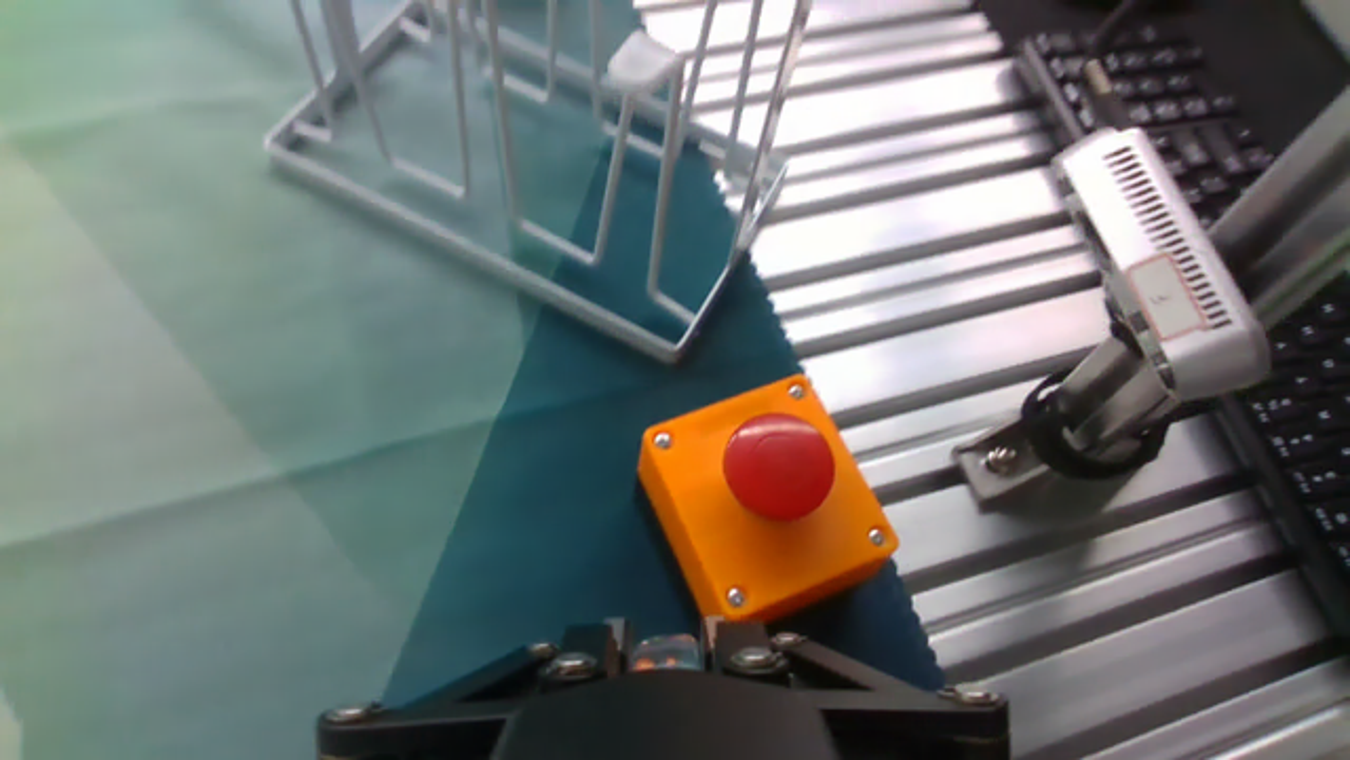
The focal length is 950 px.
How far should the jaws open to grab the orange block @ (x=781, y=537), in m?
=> 0.074 m
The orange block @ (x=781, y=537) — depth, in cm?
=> 34.2 cm
